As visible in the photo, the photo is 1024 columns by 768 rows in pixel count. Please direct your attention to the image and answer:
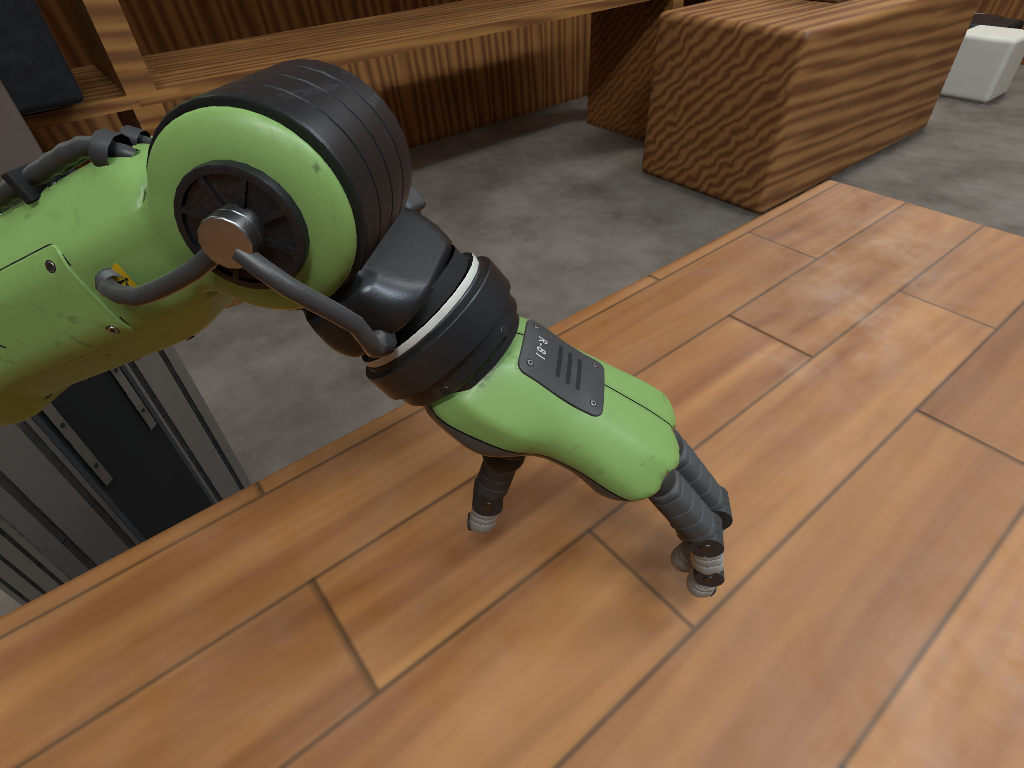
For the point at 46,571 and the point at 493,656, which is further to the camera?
the point at 46,571

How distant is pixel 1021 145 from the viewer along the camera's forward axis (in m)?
2.93

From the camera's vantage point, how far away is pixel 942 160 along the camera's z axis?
9.285ft

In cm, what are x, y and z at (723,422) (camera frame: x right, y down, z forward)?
(15.4, 2.8, 40.9)

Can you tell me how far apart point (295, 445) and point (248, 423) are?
0.19 m

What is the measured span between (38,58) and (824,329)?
1835 millimetres

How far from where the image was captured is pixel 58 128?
2279mm

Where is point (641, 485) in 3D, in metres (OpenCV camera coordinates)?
(0.051, 0.040, 0.222)

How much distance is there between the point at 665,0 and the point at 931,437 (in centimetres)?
305.1

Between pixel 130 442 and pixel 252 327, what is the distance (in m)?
1.49

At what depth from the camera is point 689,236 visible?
2360mm

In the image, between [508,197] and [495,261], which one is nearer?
[495,261]

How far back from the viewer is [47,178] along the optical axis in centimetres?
18.5

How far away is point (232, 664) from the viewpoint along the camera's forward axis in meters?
0.29

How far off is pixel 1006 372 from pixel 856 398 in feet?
0.42

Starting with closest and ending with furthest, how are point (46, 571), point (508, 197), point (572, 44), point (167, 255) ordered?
point (167, 255) < point (46, 571) < point (508, 197) < point (572, 44)

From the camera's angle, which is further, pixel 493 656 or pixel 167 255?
pixel 493 656

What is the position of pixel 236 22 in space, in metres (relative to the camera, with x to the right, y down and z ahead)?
(-1.211, -1.589, 2.469)

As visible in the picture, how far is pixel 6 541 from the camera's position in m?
0.52

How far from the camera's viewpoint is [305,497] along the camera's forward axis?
1.229ft

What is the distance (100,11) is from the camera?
148.5 centimetres

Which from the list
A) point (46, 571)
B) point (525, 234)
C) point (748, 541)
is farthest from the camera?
point (525, 234)

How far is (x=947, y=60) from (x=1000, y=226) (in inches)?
45.74
